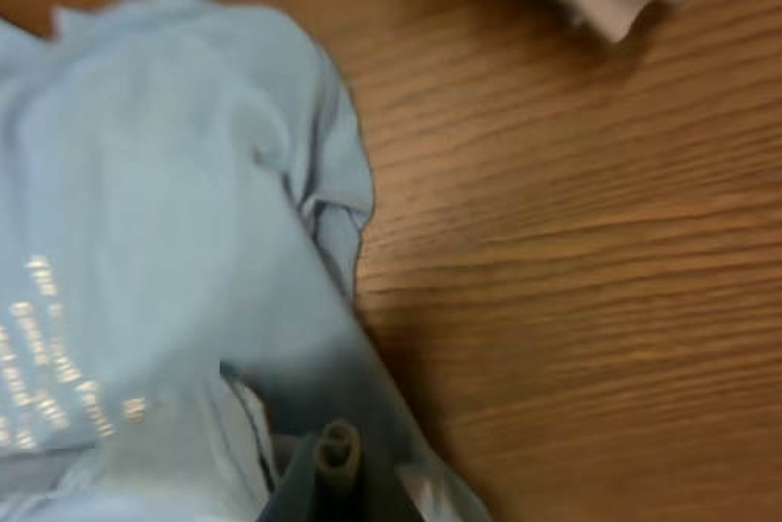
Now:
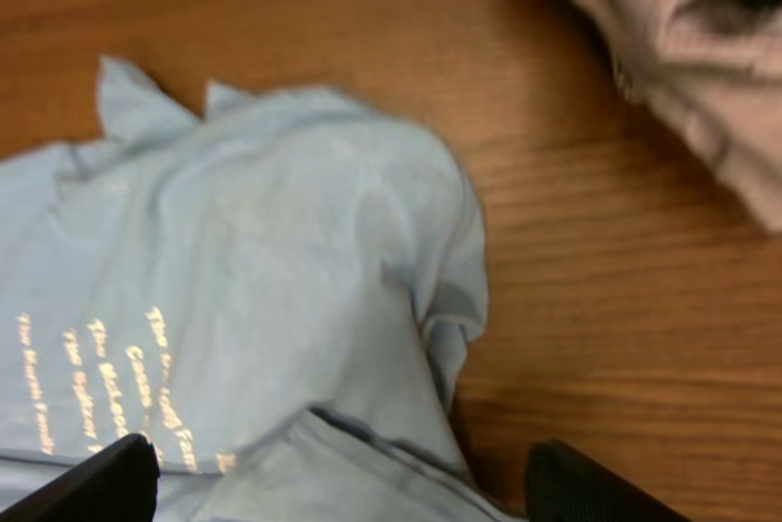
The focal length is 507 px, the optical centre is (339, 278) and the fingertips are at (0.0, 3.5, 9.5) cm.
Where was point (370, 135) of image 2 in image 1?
[220, 24]
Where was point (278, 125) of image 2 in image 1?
[126, 32]
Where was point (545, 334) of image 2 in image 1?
[435, 207]
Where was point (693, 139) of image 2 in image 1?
out of view
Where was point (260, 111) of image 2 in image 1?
[105, 20]
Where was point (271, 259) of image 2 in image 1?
[143, 171]
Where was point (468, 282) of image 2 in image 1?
[346, 164]
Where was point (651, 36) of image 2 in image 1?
out of view
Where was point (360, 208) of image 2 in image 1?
[223, 100]
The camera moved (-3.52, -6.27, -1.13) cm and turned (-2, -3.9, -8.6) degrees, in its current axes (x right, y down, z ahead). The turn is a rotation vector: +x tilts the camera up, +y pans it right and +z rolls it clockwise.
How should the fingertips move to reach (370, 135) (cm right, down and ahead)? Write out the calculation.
Same point in image 1: (220, 24)
Lens distortion: small
With the camera's turn undone = (220, 24) rotated by (2, 3.9, 8.6) degrees = (295, -8)
Disparity in y = -8 - 135 = -143 px
Pixels from centre = -8 - 278 = -286 px
Depth = (focal length * move down - pixels from centre * move ahead) / disparity = (507 * (-6.27) - (-286) * (-1.13)) / (-143) = (-3178.89 - 323.18) / (-143) = -3502.07 / (-143) = 24.5 cm
Right of the camera = (x - centre x) * depth / focal length = (370 - 339) * 24.5 / 507 = 1.5 cm
Down from the camera = (y - centre y) * depth / focal length = (135 - 278) * 24.5 / 507 = -6.9 cm
Offset = (right, down, depth) - fingertips = (1.5, -6.9, 24.5) - (0.0, 3.5, 9.5) = (1.5, -10.4, 15.0) cm
If I closed now, would that point be between the fingertips? no
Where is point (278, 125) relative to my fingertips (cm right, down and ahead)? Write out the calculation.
Same point in image 1: (126, 32)
Lens distortion: small
With the camera's turn undone = (126, 32) rotated by (2, 3.9, 8.6) degrees = (202, -11)
Disparity in y = -11 - 125 = -136 px
Pixels from centre = -11 - 278 = -289 px
Depth = (focal length * move down - pixels from centre * move ahead) / disparity = (507 * (-6.27) - (-289) * (-1.13)) / (-136) = (-3178.89 - 326.57) / (-136) = -3505.46 / (-136) = 25.8 cm
Right of the camera = (x - centre x) * depth / focal length = (278 - 339) * 25.8 / 507 = -3.1 cm
Down from the camera = (y - centre y) * depth / focal length = (125 - 278) * 25.8 / 507 = -7.8 cm
Offset = (right, down, depth) - fingertips = (-3.1, -7.8, 25.8) - (0.0, 3.5, 9.5) = (-3.1, -11.3, 16.3) cm
If I closed now, would that point be between the fingertips? no
